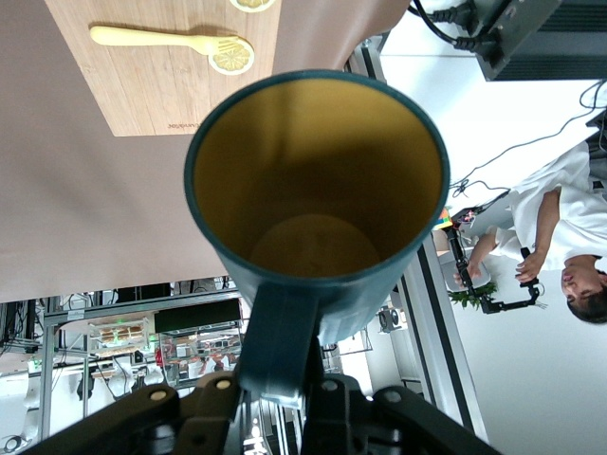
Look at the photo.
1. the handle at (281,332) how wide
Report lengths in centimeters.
1.9 cm
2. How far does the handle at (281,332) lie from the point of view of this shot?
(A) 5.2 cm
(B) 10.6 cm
B
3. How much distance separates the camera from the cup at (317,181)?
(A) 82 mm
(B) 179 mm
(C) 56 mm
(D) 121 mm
B
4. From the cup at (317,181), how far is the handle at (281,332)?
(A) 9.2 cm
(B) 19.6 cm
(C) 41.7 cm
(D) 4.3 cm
A
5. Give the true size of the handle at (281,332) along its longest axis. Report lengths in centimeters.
3.1 cm
